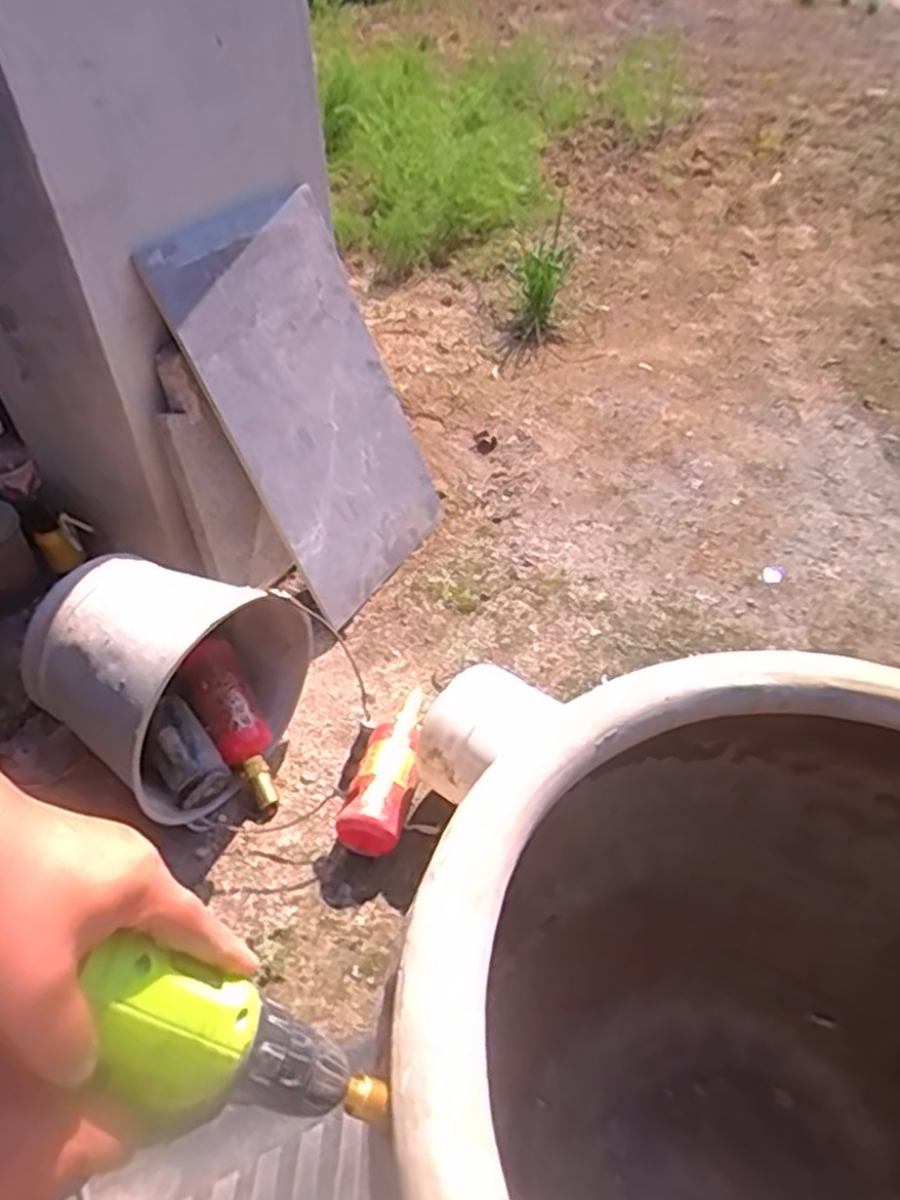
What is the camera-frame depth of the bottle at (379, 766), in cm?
104.3
